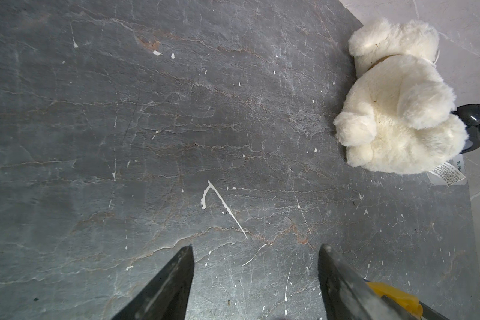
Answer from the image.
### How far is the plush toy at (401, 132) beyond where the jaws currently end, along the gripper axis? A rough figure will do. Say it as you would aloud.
Seven inches.

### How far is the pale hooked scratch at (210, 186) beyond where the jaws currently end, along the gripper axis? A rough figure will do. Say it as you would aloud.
Three inches.

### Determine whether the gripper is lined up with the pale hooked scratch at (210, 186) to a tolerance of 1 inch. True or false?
False.

